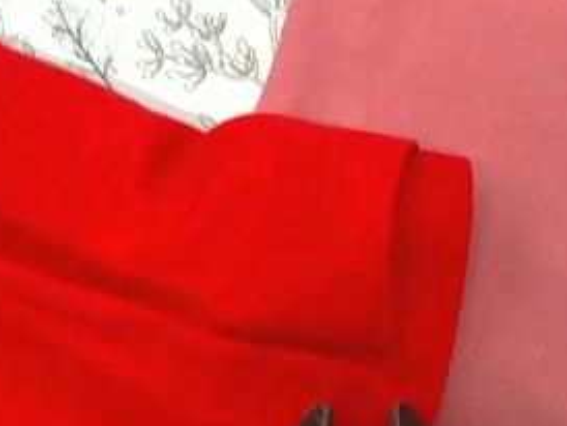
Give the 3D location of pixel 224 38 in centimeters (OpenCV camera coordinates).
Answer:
(-1.7, -5.2, 25.7)

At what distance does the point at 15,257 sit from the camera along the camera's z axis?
22.5cm

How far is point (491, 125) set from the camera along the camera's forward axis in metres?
0.204

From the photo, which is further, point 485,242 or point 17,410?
point 17,410

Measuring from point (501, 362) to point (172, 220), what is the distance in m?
0.087

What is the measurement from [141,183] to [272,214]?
4.1cm

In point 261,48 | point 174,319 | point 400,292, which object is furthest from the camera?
point 261,48

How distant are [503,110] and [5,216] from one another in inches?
5.21

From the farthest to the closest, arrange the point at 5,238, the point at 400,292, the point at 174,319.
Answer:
the point at 5,238 > the point at 174,319 > the point at 400,292

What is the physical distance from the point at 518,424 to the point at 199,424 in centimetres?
8.1

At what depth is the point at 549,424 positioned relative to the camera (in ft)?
0.589

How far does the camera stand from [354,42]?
21.9cm

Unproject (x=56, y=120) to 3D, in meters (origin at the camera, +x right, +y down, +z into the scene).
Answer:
(-0.060, -0.024, 0.229)

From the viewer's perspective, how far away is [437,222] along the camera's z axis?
0.609 feet

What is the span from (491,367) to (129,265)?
9.2 centimetres

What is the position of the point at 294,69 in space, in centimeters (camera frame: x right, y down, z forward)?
(0.3, -3.7, 22.2)

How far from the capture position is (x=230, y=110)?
0.250 m

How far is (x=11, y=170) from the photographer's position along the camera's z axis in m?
0.227

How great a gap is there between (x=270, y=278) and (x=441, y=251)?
0.131 ft

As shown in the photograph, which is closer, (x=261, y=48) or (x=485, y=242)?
(x=485, y=242)

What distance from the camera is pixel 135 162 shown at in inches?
8.43

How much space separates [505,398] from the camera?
0.182 meters
